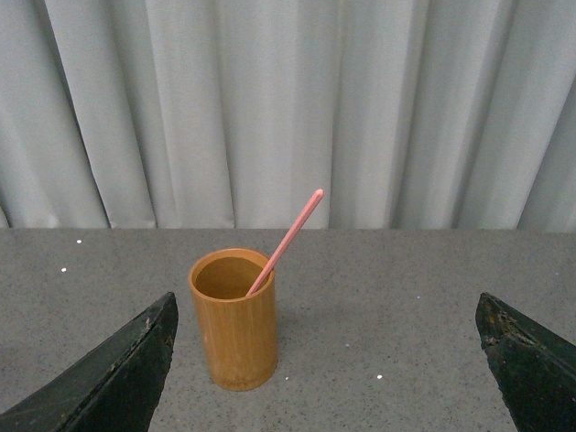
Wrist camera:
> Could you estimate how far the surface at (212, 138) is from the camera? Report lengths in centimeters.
56.5 centimeters
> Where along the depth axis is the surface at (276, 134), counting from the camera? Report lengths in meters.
0.569 meters
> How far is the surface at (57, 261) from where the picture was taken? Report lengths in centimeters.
56.9 centimeters
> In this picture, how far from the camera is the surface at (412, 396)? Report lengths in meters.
0.372 meters
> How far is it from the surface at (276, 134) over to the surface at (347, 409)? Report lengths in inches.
15.4 inches
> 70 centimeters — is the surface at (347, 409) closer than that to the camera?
yep
